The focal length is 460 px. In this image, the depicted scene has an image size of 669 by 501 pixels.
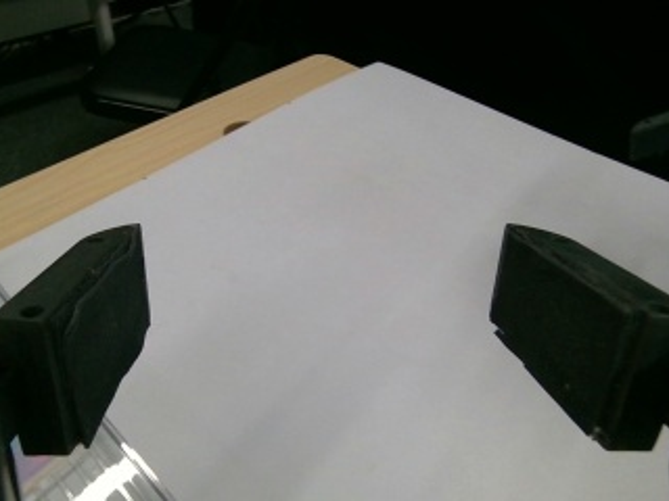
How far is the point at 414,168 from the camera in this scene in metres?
0.475

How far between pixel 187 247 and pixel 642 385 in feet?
1.061

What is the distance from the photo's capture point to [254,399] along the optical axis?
0.910 ft

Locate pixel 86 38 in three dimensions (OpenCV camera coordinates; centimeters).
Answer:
(-107.1, -91.9, 185.9)

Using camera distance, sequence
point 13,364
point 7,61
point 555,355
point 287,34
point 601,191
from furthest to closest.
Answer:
point 7,61 > point 287,34 > point 601,191 > point 555,355 > point 13,364

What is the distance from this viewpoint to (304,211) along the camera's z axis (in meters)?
0.402

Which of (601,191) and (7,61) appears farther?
(7,61)

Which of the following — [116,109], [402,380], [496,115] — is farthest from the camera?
[116,109]

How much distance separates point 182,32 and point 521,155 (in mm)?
910

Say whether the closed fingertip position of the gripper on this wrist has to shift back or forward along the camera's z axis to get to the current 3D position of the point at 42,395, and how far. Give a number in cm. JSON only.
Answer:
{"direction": "back", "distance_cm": 4.9}

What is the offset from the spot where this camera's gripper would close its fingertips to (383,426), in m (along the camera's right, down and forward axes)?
(0.030, 0.106, 0.168)

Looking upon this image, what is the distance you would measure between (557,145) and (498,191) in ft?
0.467

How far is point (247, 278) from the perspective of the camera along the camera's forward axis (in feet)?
1.119

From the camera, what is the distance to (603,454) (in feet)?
0.965

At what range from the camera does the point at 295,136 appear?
1.569ft

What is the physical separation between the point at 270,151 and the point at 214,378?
0.251m

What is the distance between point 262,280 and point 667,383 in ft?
0.943

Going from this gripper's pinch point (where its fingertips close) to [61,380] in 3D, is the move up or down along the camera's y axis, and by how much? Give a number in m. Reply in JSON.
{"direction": "down", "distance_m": 0.018}

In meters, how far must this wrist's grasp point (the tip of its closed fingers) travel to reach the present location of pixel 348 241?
0.275

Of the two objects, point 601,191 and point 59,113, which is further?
point 59,113

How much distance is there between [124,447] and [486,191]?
0.389 m

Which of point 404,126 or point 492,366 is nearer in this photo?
point 492,366

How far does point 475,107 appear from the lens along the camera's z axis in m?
0.588

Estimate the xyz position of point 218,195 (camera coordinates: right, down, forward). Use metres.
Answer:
(-0.104, -0.049, 0.398)

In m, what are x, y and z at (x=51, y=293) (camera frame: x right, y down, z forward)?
(-0.045, 0.007, 0.067)

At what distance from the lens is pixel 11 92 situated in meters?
1.510

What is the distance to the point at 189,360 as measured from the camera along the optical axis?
28.7cm
